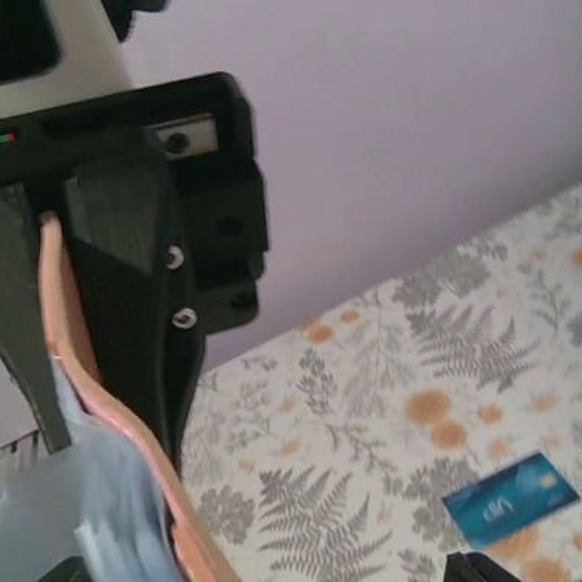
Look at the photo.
To set a sponge in the same half of the image as the blue card at pixel x=496, y=505, should the robot put it in the right or left half?

Right.

A puck slides from the blue card at pixel x=496, y=505 horizontally toward the left border of the image. Will it go over the image's central vertical line?

Yes.

